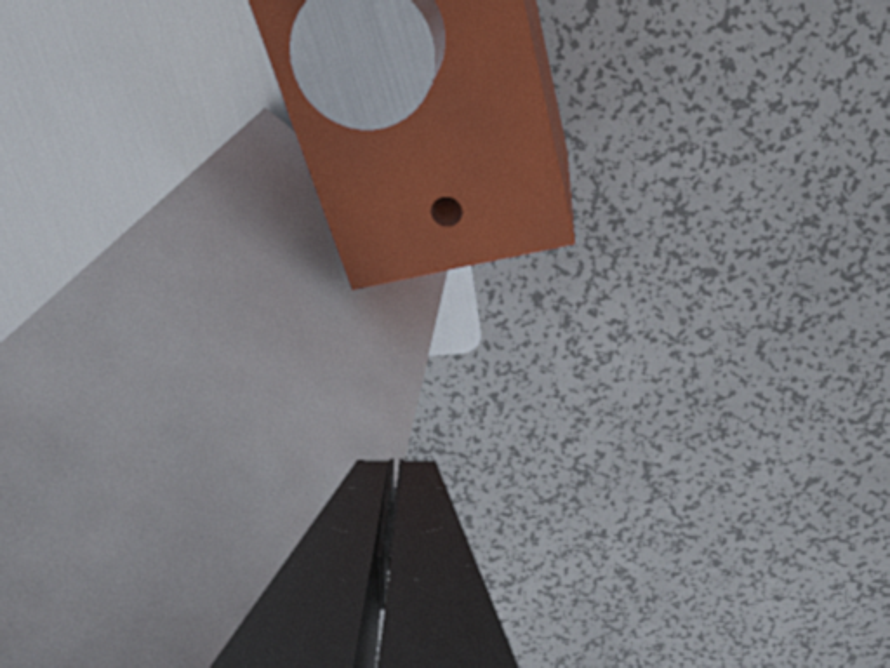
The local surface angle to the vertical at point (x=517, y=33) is 90°.
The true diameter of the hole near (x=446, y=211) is 0.8 cm.
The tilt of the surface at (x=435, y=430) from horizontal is 0°.
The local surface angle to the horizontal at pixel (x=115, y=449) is 90°.
